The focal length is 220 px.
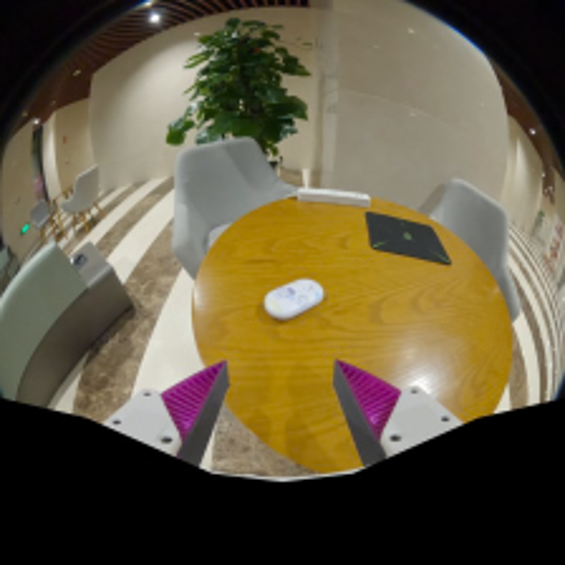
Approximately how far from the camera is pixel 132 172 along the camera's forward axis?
3.223 meters

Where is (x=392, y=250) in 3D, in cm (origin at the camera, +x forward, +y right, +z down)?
(48.7, 26.5, -7.5)

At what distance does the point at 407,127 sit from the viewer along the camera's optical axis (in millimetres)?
778

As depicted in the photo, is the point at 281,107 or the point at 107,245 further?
the point at 107,245

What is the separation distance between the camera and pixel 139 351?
3.494ft

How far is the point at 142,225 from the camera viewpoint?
2125 mm

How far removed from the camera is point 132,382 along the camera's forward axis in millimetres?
919

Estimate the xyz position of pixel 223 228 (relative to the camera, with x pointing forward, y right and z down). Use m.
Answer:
(1.131, -0.319, -0.286)

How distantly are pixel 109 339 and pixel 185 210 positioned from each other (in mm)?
1022

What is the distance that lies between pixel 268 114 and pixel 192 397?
1683mm

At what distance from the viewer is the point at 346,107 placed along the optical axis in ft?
2.495

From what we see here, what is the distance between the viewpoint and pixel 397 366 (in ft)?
0.930

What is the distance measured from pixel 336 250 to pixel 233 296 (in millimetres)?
249

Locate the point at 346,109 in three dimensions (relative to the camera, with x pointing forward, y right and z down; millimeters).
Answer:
(771, 303, -817)

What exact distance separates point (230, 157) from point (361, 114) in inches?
28.87

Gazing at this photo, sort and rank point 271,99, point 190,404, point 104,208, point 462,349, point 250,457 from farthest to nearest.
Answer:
point 104,208, point 271,99, point 250,457, point 462,349, point 190,404

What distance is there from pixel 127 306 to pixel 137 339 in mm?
286

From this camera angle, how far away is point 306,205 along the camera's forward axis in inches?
25.39

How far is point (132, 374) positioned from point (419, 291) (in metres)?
1.370

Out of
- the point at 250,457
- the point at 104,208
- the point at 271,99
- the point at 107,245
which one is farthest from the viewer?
the point at 104,208

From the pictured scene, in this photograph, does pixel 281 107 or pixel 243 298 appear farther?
pixel 281 107

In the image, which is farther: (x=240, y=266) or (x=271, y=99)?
(x=271, y=99)

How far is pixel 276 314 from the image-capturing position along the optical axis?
1.119 feet
